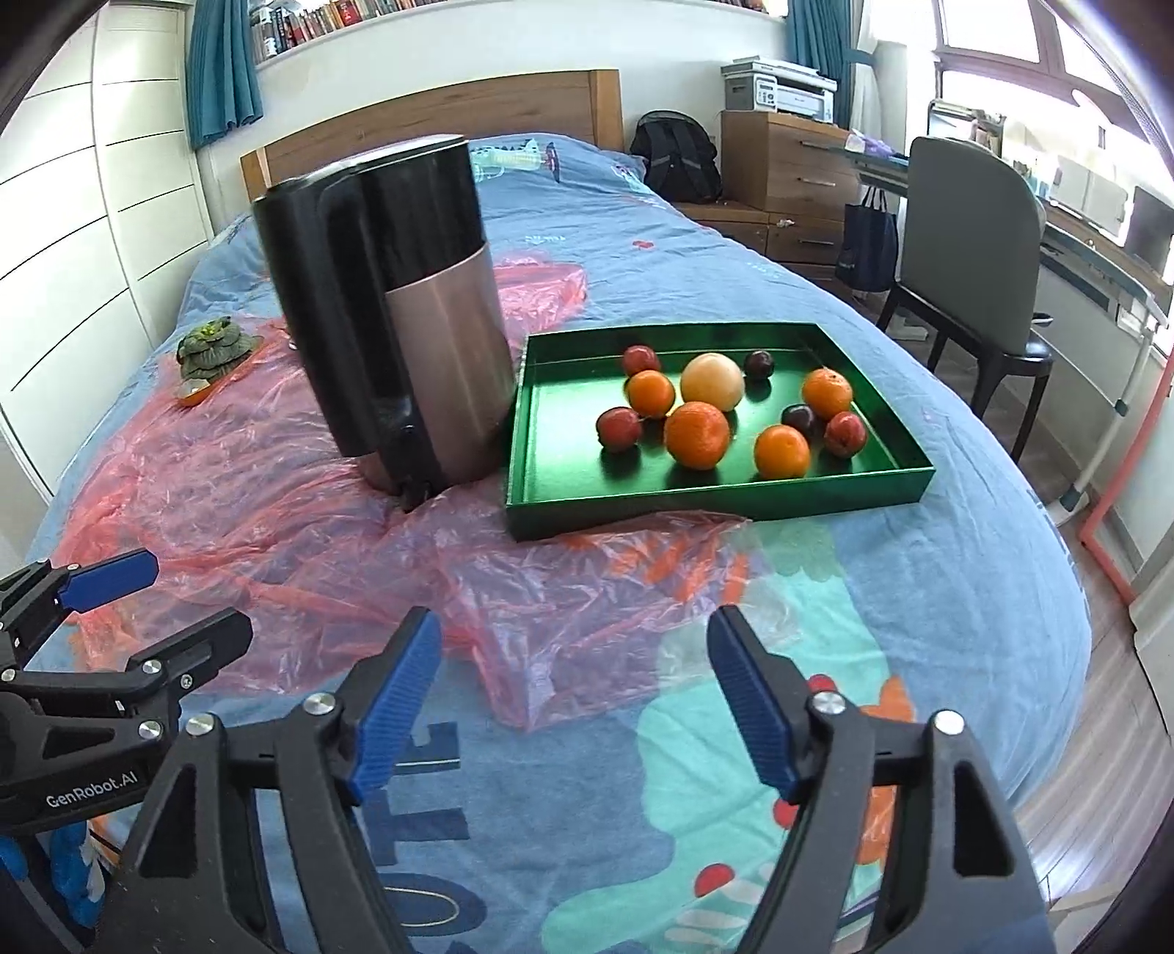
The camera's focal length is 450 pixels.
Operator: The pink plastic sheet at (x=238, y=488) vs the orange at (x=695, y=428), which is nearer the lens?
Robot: The closer one is the orange.
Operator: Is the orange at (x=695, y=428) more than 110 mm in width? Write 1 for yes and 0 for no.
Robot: 0
